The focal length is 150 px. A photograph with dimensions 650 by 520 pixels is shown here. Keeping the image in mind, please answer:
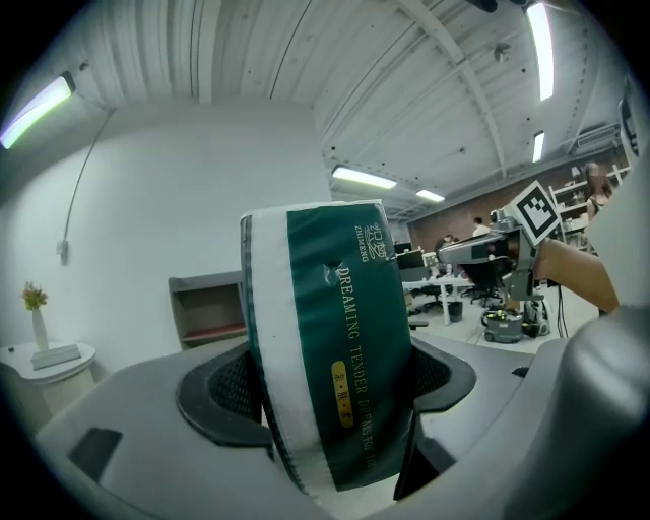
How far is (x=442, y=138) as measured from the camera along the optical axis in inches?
69.48

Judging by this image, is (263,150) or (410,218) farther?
(410,218)

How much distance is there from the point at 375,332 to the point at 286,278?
0.06 metres

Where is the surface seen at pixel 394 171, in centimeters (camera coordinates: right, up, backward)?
(135.6, 180.2, -272.0)

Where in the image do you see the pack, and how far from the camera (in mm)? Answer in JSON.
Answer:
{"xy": [340, 336], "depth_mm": 82}

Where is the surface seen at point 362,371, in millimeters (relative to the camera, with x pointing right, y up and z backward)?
(21, -67, -79)

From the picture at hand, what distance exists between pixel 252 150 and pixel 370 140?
1.79 metres

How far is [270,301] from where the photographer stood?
0.266 feet

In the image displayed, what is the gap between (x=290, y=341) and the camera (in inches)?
3.10

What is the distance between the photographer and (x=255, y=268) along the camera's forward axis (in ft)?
0.28

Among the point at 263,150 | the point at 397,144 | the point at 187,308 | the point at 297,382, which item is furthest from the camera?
the point at 397,144

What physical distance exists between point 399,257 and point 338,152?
226.8cm

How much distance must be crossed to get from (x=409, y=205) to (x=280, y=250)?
5540 mm

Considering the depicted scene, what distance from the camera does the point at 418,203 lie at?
4.50m

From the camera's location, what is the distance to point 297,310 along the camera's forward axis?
0.269ft

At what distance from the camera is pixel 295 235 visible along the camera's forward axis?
9.0cm

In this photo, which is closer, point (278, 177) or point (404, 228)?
point (278, 177)

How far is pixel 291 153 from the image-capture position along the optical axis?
40.55 inches
